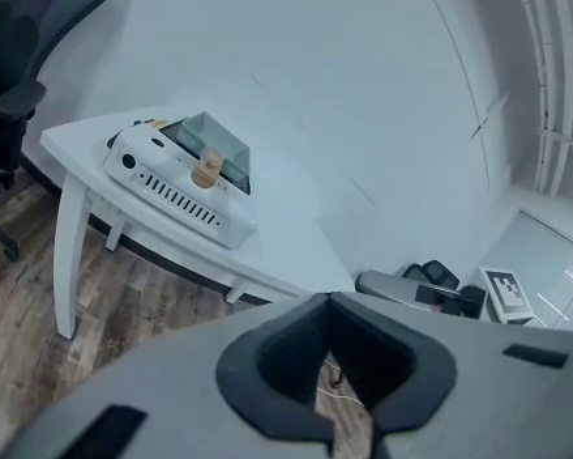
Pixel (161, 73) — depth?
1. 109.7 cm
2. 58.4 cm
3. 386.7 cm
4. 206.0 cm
2. 58.4 cm

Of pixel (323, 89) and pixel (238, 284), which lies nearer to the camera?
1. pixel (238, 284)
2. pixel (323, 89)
2. pixel (323, 89)

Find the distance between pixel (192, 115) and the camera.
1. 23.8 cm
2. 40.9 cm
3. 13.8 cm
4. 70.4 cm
4. 70.4 cm

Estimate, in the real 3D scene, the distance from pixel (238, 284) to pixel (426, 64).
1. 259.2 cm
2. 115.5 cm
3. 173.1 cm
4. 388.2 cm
3. 173.1 cm

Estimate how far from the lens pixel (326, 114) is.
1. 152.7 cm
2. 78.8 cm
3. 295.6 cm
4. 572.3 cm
2. 78.8 cm

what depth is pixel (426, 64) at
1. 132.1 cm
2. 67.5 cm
2. 67.5 cm

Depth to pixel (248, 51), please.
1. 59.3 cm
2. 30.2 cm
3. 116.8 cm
1. 59.3 cm

